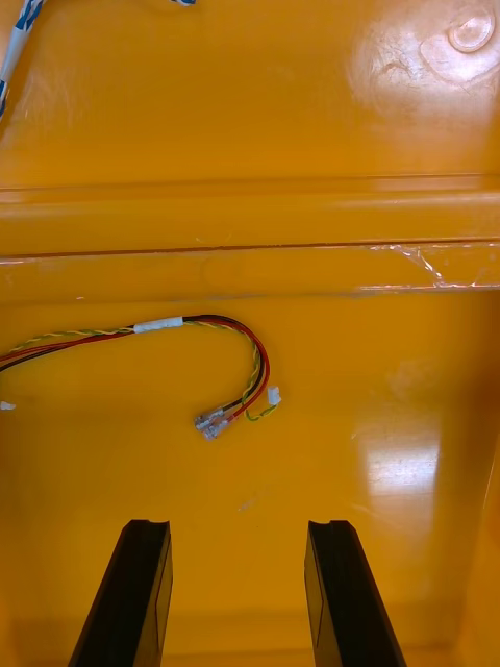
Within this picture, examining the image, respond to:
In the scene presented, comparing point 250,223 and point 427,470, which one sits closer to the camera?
point 250,223

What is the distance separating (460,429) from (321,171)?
0.159m

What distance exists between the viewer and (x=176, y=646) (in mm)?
276

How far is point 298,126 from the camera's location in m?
0.174

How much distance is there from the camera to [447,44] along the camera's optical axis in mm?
165

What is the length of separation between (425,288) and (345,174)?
7.5 centimetres

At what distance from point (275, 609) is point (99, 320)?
21.9 cm

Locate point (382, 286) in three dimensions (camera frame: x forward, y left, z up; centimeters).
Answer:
(13.2, -4.6, 1.5)

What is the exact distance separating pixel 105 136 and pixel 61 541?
226mm

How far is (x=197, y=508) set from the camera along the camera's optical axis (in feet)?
0.782

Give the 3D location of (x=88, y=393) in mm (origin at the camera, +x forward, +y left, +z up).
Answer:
(212, 79, -31)

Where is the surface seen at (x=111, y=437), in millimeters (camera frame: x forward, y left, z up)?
(221, 70, -56)

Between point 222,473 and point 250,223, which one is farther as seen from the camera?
point 222,473

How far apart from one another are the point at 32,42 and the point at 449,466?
288 mm

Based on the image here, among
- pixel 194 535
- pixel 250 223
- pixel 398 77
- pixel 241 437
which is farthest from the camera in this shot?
pixel 194 535

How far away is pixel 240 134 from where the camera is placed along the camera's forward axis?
0.174 m

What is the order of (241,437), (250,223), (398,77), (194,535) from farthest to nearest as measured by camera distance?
1. (194,535)
2. (241,437)
3. (398,77)
4. (250,223)

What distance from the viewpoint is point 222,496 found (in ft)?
0.775

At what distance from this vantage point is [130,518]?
0.786 feet

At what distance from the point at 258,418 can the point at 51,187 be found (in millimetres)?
149

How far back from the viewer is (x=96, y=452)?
22.4 centimetres

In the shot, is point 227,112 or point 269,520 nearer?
point 227,112

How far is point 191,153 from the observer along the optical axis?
0.176 metres
